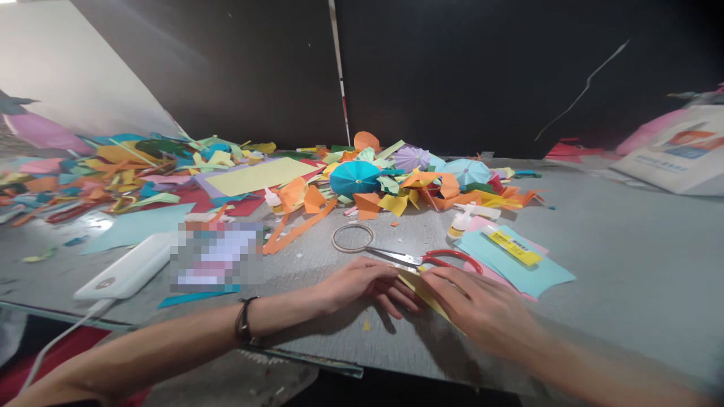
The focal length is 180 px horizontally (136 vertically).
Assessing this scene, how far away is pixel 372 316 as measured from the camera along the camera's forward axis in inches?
10.04

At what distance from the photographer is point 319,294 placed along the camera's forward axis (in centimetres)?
22.0

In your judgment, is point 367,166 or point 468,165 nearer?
point 367,166

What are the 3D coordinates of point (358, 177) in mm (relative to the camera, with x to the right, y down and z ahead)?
(-30, -78, 455)

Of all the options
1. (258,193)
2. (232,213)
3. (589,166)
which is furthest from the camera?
(589,166)

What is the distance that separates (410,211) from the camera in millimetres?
461

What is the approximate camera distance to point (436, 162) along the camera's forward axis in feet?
2.020

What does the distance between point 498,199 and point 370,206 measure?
32.0 cm

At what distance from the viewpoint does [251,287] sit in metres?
0.294

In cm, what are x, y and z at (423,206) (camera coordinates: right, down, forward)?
(13.5, 2.0, 47.4)

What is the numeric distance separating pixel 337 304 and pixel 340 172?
354 millimetres

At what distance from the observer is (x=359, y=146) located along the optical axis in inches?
28.08

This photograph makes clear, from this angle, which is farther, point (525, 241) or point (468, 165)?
point (468, 165)

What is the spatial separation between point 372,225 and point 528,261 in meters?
0.299

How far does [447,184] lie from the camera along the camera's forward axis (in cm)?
43.7

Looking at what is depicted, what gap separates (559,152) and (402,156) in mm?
781

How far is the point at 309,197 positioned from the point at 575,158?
1.077 m

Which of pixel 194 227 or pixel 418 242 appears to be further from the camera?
pixel 194 227

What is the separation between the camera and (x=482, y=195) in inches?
18.12

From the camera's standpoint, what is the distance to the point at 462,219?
0.343m

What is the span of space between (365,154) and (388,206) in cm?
22.5

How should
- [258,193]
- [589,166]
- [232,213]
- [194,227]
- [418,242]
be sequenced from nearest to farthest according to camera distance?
[418,242] < [194,227] < [232,213] < [258,193] < [589,166]

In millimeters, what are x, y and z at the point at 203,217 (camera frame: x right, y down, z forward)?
(-385, 52, 422)
